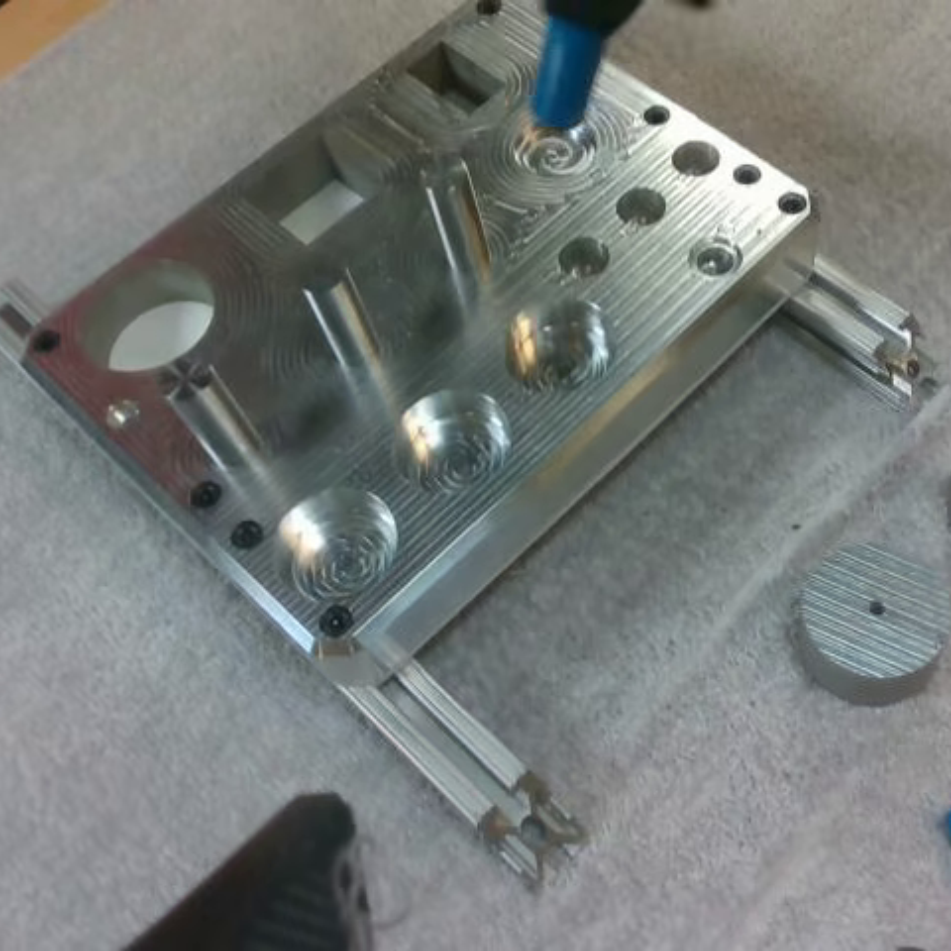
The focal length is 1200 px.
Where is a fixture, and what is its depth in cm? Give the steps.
Location: (460, 397)
Opposite edges: (255, 601), (721, 135)
Size in pixels = sqrt((721 - 255)^2 + (601 - 135)^2) = 659 px
Physical size ≈ 24.4 cm
Distance = focal length * physical size / size in pixels = 1200 * 24.4 / 659 = 44.4 cm
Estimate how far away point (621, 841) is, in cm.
40.0
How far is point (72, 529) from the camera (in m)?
0.469
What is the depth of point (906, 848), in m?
0.394
